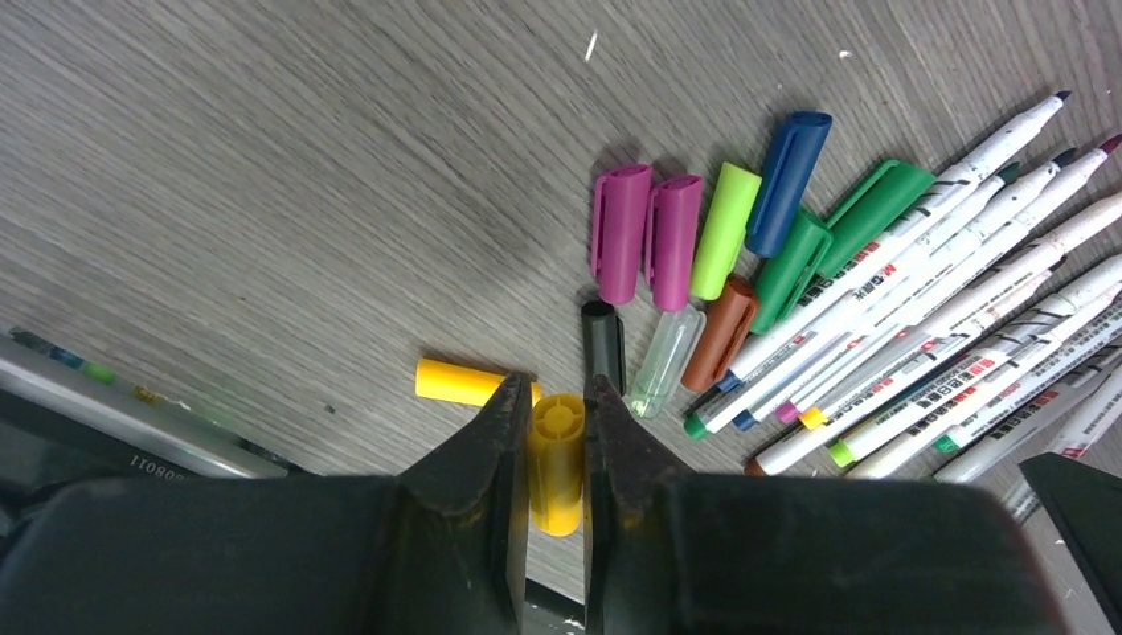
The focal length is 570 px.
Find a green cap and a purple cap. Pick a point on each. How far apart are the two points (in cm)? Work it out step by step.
Green cap: at (737, 184), depth ≈ 15.8 cm
Purple cap: at (675, 197), depth ≈ 15.7 cm
Gap in the image plane ≈ 1.8 cm
Depth gap = 15.8 - 15.7 = 0.1 cm
Distance = √(gap in the image plane² + depth gap²) = √(1.8² + 0.1²) = 1.8 cm
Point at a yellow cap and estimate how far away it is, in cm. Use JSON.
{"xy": [555, 439], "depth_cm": 11.7}
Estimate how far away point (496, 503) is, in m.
0.076
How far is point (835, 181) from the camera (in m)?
0.173
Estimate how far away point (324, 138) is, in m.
0.146
